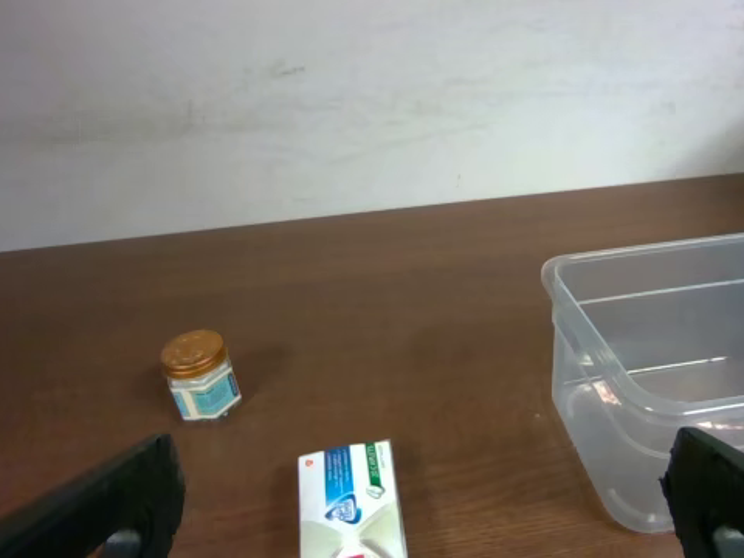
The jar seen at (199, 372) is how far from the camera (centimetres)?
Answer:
Roughly 32 cm from the viewpoint.
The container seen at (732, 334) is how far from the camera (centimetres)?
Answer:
Roughly 35 cm from the viewpoint.
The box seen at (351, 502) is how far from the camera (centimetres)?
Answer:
Roughly 25 cm from the viewpoint.
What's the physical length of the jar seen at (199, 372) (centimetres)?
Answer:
6 cm end to end.
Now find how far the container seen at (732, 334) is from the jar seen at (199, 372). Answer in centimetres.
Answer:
Looks like 36 cm.
